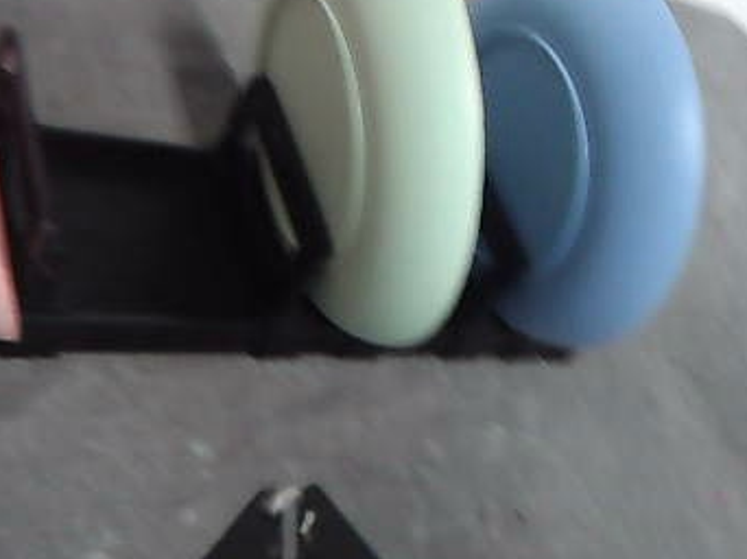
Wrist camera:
- how far is the blue plate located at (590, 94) in front of gripper along the direction its pointing
a. 0.59 metres
b. 0.16 metres
c. 1.13 metres
d. 0.31 metres
- d
- Determine if the blue plate is positioned left of the end effector.
a. No
b. Yes
- a
